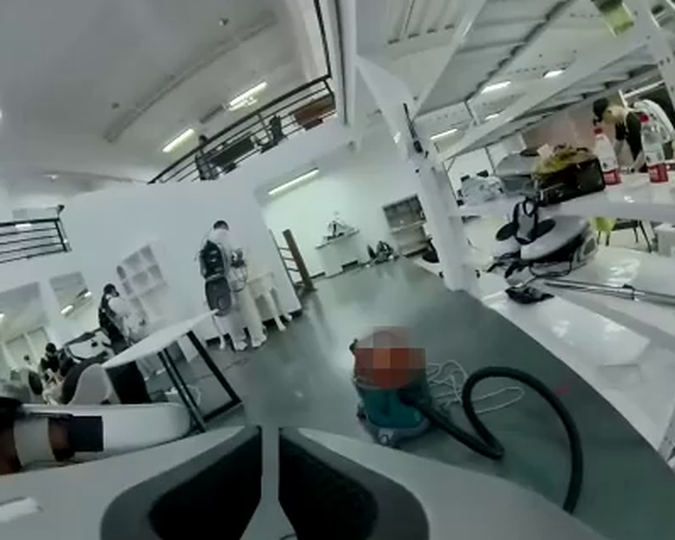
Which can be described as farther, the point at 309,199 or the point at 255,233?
the point at 309,199

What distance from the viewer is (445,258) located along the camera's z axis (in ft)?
8.02

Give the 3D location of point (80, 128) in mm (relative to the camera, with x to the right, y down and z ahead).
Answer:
(-5575, -3580, 3724)

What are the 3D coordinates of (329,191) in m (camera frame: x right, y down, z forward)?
(-0.134, -1.801, 5.882)

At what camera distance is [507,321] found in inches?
64.45

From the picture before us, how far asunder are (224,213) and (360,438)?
3298mm

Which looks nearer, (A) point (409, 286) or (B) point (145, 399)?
(B) point (145, 399)

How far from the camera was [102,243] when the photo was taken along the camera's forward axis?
3.24 meters

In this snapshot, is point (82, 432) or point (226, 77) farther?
point (226, 77)

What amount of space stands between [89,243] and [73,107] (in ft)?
10.59

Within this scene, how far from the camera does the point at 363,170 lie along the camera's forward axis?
5.82 metres

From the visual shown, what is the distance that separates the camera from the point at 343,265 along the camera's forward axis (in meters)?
6.03

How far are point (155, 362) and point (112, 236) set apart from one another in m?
2.27

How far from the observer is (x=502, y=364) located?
1269mm

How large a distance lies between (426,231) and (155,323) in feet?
18.45

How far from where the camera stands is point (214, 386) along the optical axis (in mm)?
2135

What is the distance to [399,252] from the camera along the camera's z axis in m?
5.87
